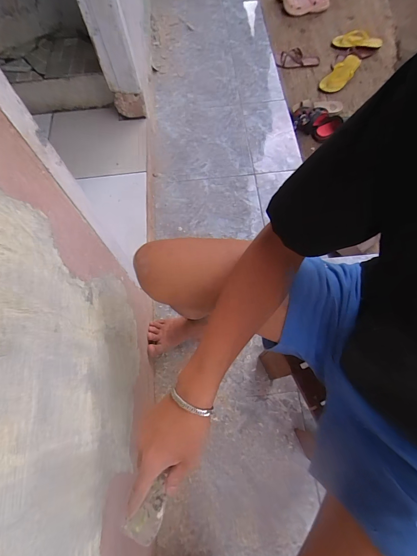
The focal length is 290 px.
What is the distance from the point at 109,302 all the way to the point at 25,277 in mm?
246

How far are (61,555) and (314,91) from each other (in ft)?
6.04

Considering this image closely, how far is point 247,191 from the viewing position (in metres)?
1.15

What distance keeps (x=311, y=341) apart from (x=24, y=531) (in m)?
0.42

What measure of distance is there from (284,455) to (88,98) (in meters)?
1.48

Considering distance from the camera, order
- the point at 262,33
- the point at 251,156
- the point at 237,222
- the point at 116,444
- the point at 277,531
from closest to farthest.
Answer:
the point at 116,444
the point at 277,531
the point at 237,222
the point at 251,156
the point at 262,33

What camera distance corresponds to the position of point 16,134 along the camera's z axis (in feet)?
1.00

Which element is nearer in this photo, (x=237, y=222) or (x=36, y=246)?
(x=36, y=246)

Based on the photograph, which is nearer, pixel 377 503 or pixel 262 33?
pixel 377 503

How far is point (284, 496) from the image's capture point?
29.29 inches

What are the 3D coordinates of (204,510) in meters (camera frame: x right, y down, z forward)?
(-0.009, 0.583, 0.740)

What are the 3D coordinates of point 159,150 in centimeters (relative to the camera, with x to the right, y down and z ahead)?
(-20.2, -52.6, 118.0)

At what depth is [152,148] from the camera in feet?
3.87

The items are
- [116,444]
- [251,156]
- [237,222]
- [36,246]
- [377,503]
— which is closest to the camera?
[36,246]

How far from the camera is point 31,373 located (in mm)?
298

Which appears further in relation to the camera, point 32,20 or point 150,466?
point 32,20

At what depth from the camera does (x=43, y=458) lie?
11.98 inches

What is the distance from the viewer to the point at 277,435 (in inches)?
31.37

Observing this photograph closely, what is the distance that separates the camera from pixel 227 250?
17.69 inches

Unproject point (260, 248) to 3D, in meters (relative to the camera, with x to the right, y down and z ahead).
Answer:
(0.072, -0.040, 0.397)

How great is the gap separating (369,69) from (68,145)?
1569mm

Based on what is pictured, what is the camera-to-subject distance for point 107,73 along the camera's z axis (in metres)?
1.01

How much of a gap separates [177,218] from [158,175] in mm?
214
